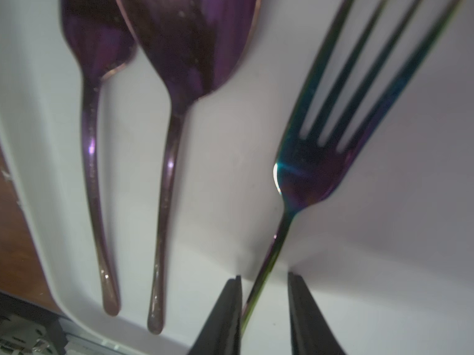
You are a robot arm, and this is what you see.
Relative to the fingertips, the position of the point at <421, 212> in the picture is higher.
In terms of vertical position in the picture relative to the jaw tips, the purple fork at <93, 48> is further up.
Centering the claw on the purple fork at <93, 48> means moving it 5.0 centimetres to the left and 9.1 centimetres up.
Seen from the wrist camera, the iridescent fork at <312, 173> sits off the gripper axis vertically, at 5.6 centimetres up.
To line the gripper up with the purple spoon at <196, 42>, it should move 1.6 centimetres to the left and 9.2 centimetres up.
